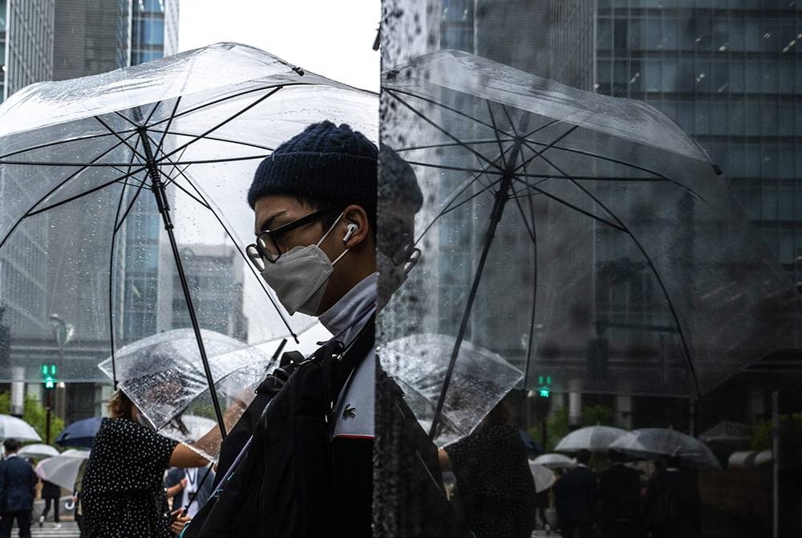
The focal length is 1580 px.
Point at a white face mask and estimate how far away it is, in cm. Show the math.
Pixel: (301, 276)
Edges: (282, 304), (342, 213)
Size in pixels = sqrt((342 - 282)^2 + (304 - 213)^2) = 109 px
True size ≈ 14.5 cm
Distance from the camera = focal length * true size / size in pixels = 1580 * 14.5 / 109 = 210.2 cm
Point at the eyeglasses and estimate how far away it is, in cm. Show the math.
Pixel: (272, 240)
Edges: (250, 259), (326, 209)
Size in pixels = sqrt((326 - 250)^2 + (259 - 209)^2) = 91 px
True size ≈ 12.5 cm
Distance from the camera = focal length * true size / size in pixels = 1580 * 12.5 / 91 = 217.0 cm
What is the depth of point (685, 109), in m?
1.422
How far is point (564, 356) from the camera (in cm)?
144.8
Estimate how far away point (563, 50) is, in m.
1.457
